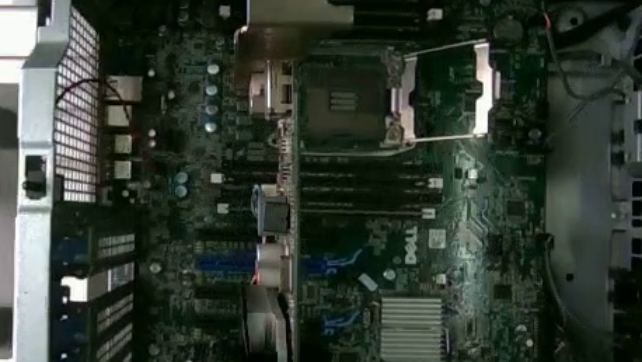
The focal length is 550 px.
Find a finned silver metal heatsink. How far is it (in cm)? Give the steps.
Pixel: (411, 320)
Endpoints: (411, 298), (411, 361)
Size in the image = 361 − 298 = 63 px
Physical size ≈ 4.4 cm
Distance from the camera = focal length × physical size ÷ size in the image = 550 × 4.4 ÷ 63 = 38.4 cm
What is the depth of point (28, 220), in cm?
24.9
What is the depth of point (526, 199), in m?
0.383
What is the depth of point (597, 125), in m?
0.394
